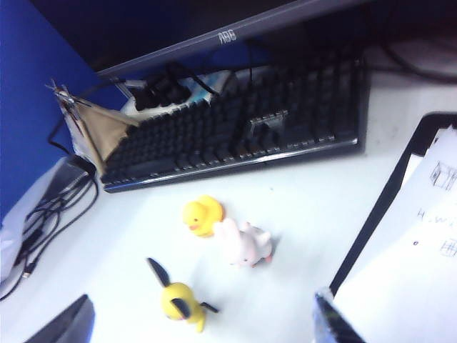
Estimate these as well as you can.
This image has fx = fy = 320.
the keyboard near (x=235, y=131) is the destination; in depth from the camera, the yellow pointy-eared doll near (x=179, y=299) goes farther
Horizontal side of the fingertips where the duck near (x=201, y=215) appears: left
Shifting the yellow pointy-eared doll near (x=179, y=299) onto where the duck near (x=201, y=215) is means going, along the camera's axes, 1cm right, 6cm up and 9cm forward.
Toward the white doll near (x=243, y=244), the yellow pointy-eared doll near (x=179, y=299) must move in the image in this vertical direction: up.
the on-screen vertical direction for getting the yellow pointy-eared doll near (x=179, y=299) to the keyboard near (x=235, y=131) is up
